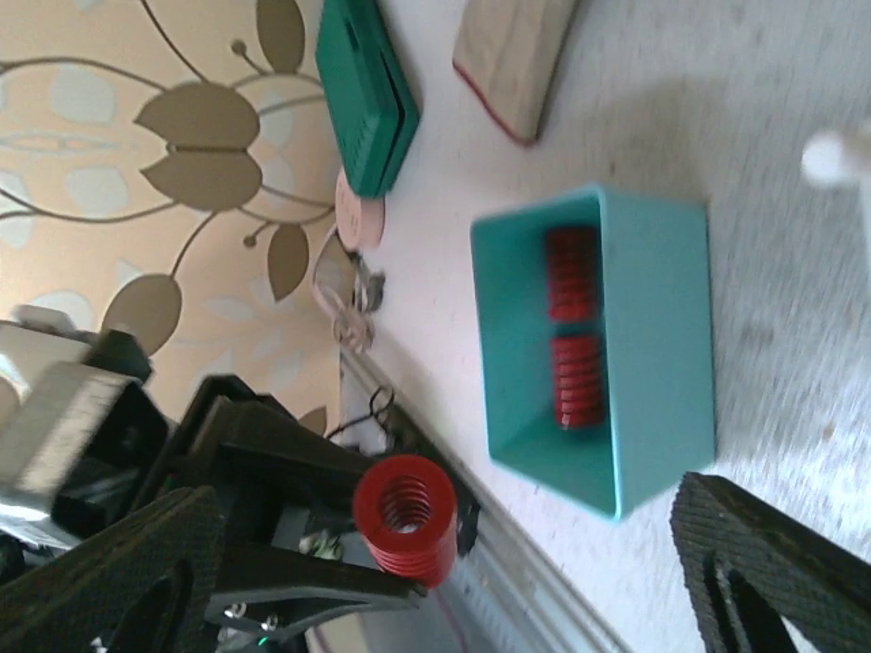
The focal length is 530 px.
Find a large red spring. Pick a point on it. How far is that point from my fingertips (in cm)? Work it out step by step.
Where the fingertips would meet: at (436, 506), depth ~ 9.6 cm
Large red spring: at (403, 497), depth ~ 17.0 cm
Forward = object depth - fingertip depth = 17.0 - 9.6 = 7.4 cm
Right of the fingertips ~ -1.0 cm
Down from the fingertips ~ 2.3 cm
Distance = sqrt(forward**2 + right**2 + down**2) = sqrt(7.4**2 + (-1.0)**2 + 2.3**2) = 7.8 cm
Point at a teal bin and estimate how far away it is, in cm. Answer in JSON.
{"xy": [651, 411], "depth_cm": 22.9}
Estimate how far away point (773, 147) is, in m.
0.217
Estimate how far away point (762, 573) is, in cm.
6.9
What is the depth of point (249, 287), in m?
0.746
